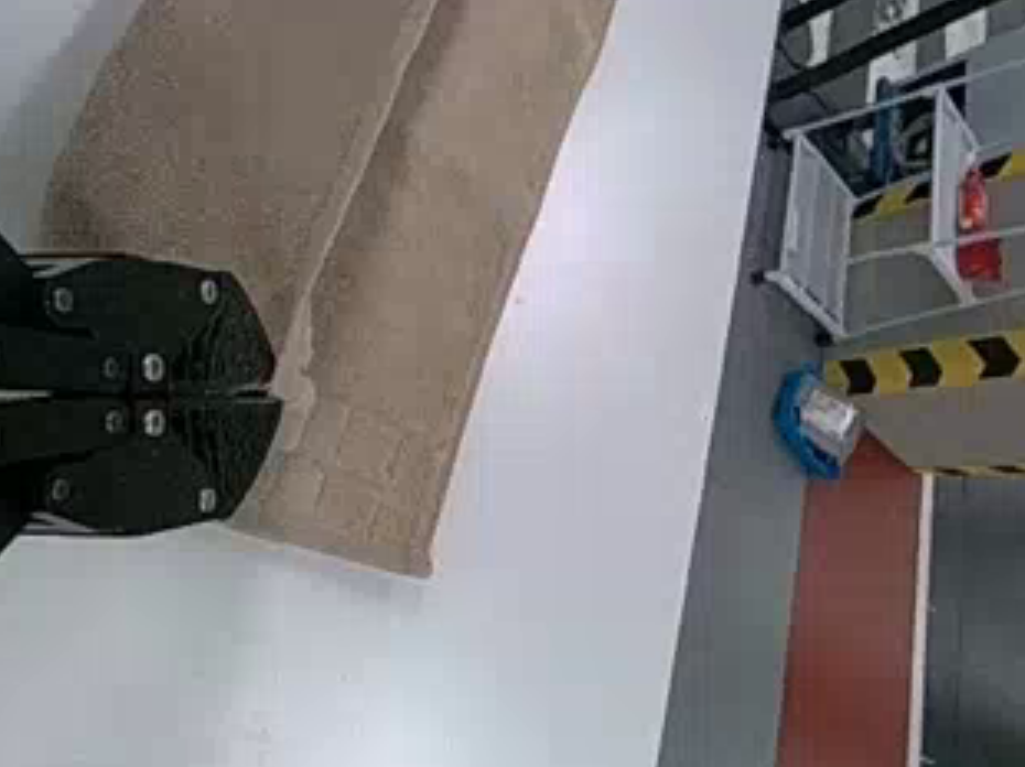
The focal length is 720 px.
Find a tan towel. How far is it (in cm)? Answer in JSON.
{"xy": [190, 176], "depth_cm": 25.9}
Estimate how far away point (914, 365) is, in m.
2.10
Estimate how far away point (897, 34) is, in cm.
203.1
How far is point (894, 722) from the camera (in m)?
2.39
